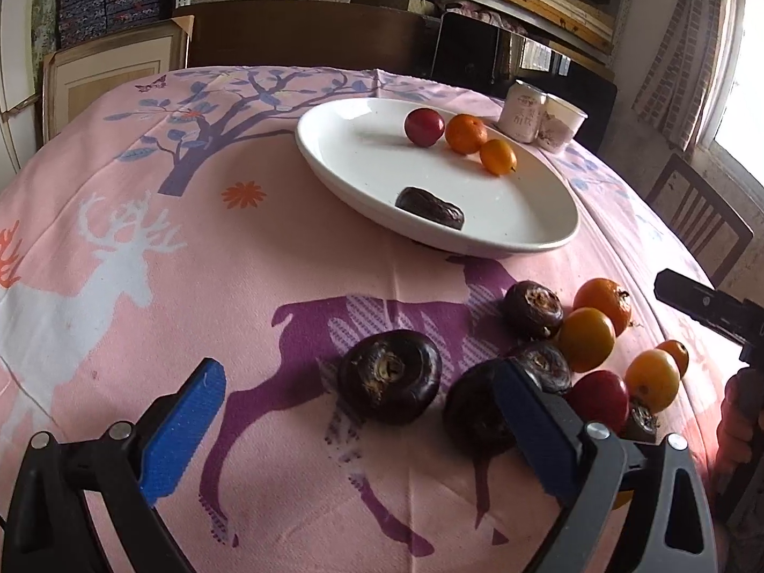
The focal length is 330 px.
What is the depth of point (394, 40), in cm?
95.5
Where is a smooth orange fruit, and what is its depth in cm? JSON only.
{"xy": [602, 293], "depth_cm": 17.1}
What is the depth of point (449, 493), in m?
0.11
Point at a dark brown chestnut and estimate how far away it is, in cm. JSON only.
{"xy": [530, 308], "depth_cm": 16.8}
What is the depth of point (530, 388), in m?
0.09
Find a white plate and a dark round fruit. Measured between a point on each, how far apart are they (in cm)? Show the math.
White plate: pixel (355, 144), depth ≈ 29.2 cm
Dark round fruit: pixel (388, 378), depth ≈ 13.1 cm
Difference across the image ≈ 16.3 cm
Depth difference = 29.2 − 13.1 = 16.1 cm
Straight-line distance = √(difference across the image² + depth difference²) = √(16.3² + 16.1²) = 22.9 cm
